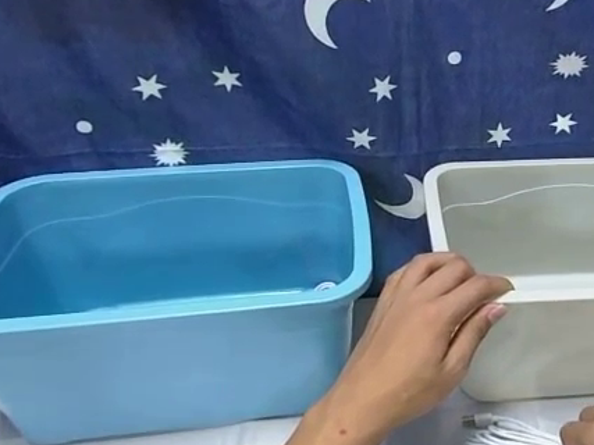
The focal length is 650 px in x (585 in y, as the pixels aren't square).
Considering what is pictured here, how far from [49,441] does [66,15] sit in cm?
41.5

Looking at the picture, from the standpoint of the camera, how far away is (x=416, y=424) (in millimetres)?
605

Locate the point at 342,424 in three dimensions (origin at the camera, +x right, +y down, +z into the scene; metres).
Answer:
(0.032, 0.148, 0.452)

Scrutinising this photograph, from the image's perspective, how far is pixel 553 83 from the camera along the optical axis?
0.623 m

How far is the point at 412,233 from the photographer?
739mm

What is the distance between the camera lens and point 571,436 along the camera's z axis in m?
0.458

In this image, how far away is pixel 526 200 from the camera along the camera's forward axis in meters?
0.676

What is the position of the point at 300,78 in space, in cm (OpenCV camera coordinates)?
(0.4, -15.1, 61.8)

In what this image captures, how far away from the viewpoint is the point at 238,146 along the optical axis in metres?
0.692

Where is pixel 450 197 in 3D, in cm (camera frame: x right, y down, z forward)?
(16.5, -2.9, 69.1)

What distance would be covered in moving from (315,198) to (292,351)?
19.6 cm

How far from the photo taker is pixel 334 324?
0.572 m

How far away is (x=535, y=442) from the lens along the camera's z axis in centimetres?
53.5

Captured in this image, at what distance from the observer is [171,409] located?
0.611 m
